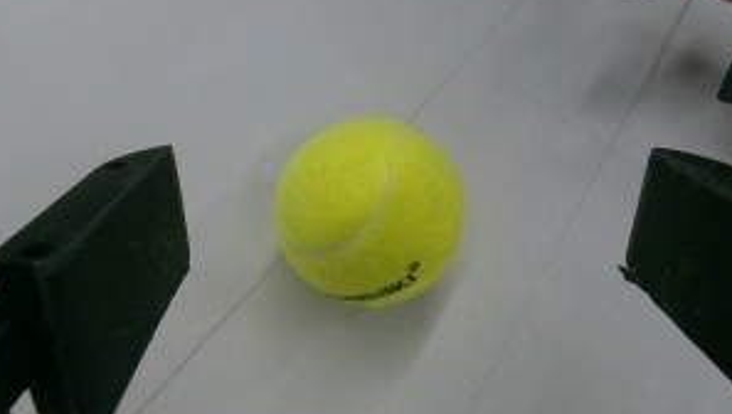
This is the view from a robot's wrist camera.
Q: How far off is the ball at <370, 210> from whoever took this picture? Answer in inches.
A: 6.4 in
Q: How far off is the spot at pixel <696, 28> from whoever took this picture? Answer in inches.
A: 14.8 in
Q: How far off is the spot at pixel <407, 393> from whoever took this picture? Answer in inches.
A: 7.6 in
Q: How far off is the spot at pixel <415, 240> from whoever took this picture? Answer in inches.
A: 6.5 in
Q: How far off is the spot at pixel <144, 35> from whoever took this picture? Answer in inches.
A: 10.1 in
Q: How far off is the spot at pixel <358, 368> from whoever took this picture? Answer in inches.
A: 7.6 in
